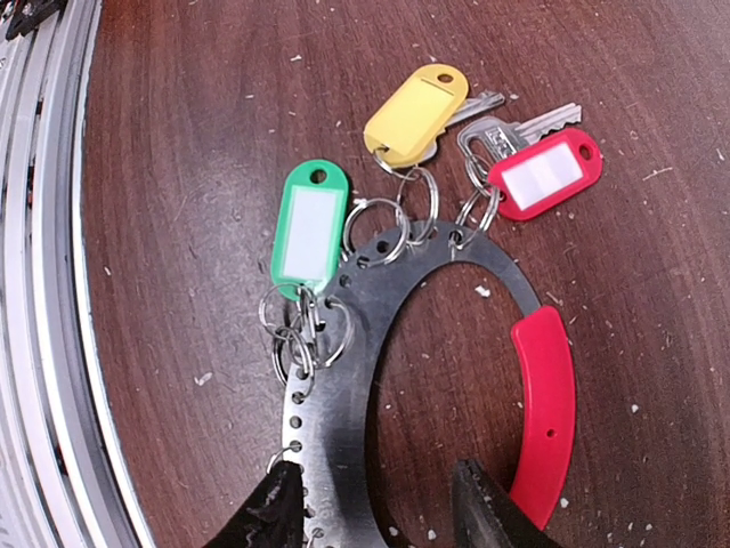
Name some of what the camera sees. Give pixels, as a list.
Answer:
- keyring (333, 394)

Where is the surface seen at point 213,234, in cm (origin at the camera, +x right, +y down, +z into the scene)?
(-5.7, -1.3, 13.4)

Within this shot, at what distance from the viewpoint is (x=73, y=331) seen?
0.138 meters

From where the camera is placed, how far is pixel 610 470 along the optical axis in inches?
4.24

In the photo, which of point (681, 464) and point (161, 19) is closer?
point (681, 464)

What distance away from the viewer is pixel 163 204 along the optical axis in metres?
0.139

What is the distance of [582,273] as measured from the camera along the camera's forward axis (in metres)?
0.119

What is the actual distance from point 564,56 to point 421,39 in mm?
60

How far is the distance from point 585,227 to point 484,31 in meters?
0.090

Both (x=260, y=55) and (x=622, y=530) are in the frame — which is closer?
(x=622, y=530)

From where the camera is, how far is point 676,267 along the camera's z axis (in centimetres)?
11.5

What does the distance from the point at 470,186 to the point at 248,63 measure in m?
0.107

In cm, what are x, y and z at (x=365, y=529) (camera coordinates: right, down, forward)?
(-0.2, 8.7, 11.2)

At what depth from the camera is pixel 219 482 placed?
122mm

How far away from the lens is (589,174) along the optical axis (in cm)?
12.0

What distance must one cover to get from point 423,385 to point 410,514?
4.7cm

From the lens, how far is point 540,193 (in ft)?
0.396

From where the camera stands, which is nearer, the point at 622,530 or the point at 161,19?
the point at 622,530
